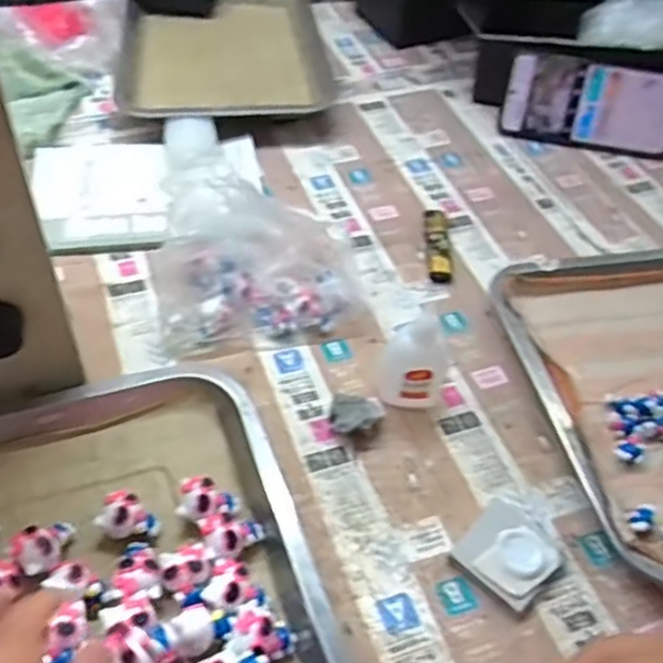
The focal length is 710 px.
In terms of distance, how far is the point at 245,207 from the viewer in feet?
1.661

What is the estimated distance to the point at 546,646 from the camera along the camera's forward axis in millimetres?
393

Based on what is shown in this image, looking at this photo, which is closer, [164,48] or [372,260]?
[372,260]

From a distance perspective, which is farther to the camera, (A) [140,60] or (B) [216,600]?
(A) [140,60]

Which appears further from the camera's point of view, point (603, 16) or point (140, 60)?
point (140, 60)

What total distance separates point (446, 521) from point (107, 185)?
0.395 m

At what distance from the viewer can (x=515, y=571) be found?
0.404m

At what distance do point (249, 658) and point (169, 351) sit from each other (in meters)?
0.228

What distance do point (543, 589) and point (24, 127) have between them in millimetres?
567

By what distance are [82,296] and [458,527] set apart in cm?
31.7

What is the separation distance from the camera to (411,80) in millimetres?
733

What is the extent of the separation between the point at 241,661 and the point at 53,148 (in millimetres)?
483

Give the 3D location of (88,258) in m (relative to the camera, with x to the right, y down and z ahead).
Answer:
(-0.194, -0.058, 0.558)

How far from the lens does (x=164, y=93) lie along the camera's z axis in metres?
0.713

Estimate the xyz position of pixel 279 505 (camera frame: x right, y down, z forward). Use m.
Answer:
(-0.031, 0.101, 0.413)

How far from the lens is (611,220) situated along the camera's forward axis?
61.4 centimetres

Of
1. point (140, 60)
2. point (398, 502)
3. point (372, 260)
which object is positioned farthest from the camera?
point (140, 60)

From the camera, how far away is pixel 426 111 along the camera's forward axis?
706 millimetres

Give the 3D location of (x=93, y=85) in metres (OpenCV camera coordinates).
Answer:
(-0.242, -0.249, 0.714)

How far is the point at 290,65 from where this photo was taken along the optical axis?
728mm

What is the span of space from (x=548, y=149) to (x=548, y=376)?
26.8cm

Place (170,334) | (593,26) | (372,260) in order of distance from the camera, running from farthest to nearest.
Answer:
1. (593,26)
2. (372,260)
3. (170,334)

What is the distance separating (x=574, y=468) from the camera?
0.446 meters
